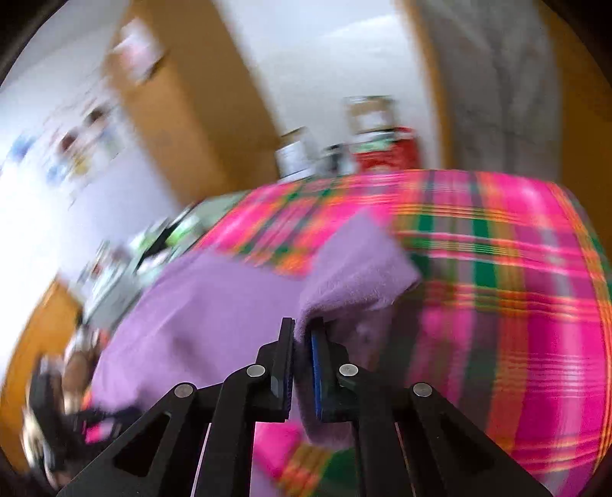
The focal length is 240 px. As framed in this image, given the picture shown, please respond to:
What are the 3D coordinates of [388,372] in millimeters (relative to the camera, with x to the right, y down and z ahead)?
(67, 89, 168)

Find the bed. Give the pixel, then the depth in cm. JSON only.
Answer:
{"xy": [497, 287], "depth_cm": 17.2}

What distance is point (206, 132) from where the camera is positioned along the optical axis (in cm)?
98.3

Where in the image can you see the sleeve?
(360, 268)

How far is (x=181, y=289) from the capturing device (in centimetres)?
35.2

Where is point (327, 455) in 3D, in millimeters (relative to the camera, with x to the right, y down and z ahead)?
(17, 145, 133)

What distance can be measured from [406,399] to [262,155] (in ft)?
4.77

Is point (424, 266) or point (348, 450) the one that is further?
point (424, 266)

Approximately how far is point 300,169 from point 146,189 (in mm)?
1191

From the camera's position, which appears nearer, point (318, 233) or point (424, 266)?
point (424, 266)

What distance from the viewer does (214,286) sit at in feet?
1.05

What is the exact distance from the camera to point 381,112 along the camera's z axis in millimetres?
890

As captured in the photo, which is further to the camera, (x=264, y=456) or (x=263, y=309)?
(x=263, y=309)

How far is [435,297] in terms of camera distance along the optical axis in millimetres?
199

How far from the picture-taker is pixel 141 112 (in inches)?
39.37

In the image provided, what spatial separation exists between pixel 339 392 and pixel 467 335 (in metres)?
0.16

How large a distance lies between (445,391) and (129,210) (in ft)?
6.36

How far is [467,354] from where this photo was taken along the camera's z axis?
0.15m

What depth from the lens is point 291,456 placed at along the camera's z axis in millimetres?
140
